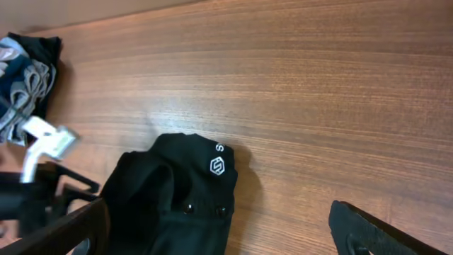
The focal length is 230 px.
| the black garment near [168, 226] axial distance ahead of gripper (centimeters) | 14.1 |
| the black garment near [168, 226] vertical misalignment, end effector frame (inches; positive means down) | 6.5 |
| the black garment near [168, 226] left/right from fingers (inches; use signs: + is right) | -2.8 |
